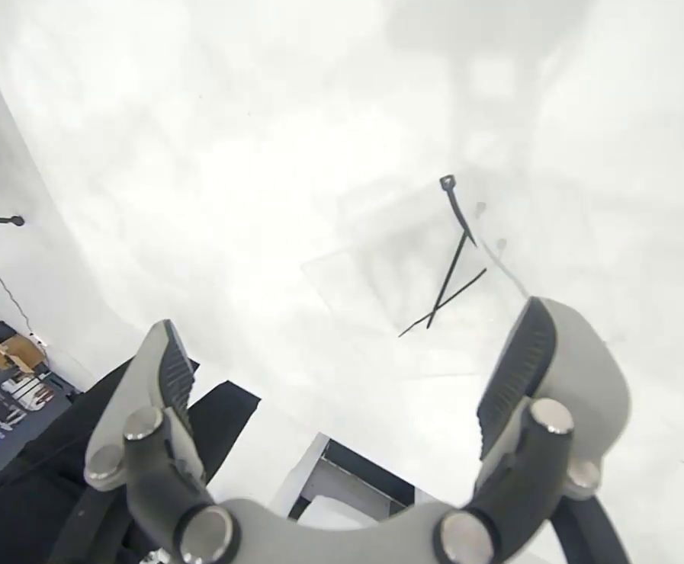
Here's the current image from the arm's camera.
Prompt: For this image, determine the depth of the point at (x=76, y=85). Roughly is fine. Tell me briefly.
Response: In camera coordinates, the point at (x=76, y=85) has a depth of 24 centimeters.

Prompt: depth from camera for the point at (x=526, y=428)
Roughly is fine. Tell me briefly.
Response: The point at (x=526, y=428) is at a depth of 7 centimeters.

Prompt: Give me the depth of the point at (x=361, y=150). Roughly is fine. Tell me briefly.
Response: The z-distance from the camera to the point at (x=361, y=150) is 18 centimeters.

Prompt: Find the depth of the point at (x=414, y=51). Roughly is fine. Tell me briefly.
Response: The point at (x=414, y=51) lies at roughly 15 centimeters from the camera.

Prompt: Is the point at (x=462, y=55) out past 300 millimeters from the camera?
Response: No.

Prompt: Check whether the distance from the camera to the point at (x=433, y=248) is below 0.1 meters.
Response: No.

